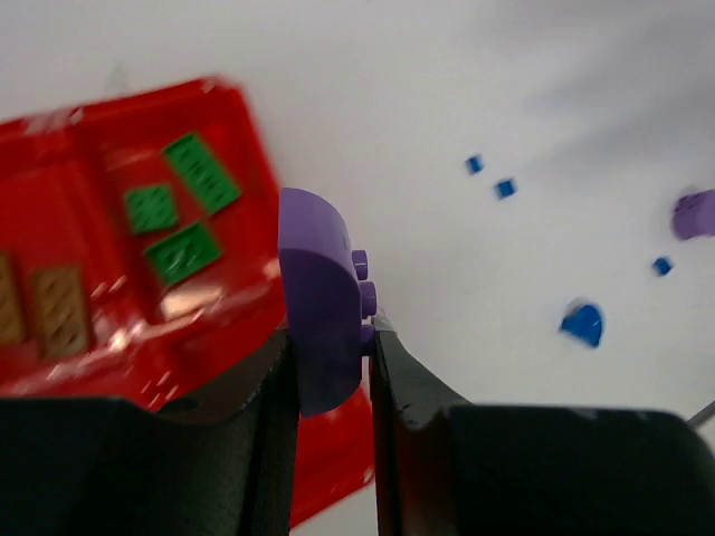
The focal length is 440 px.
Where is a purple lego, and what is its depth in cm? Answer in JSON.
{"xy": [329, 302], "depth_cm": 11.4}
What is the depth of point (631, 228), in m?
0.501
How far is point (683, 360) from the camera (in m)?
0.511
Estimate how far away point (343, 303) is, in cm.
11.4
